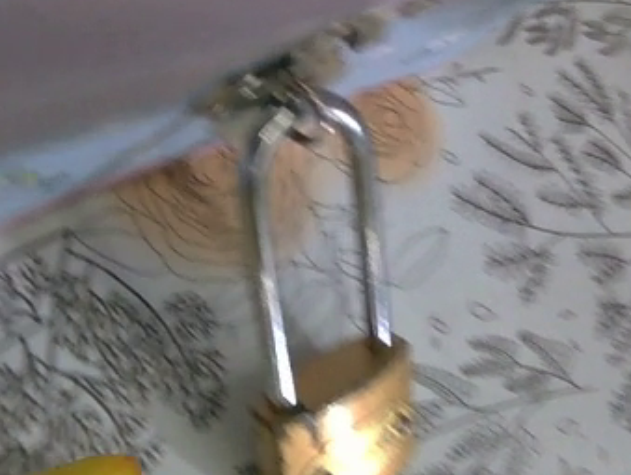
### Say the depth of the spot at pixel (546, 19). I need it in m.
0.200 m.

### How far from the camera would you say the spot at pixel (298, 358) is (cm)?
13.9 cm.

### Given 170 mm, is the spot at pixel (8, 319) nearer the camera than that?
Yep.

